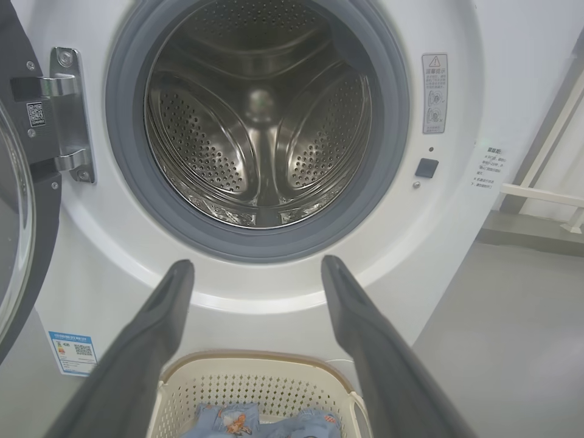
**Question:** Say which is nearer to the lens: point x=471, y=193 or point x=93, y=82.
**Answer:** Point x=93, y=82 sits closer.

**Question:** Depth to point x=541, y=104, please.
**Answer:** Looks like 33.4 cm.

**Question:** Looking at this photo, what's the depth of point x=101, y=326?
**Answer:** About 41.8 cm.

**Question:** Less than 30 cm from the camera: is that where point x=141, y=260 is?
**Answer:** no

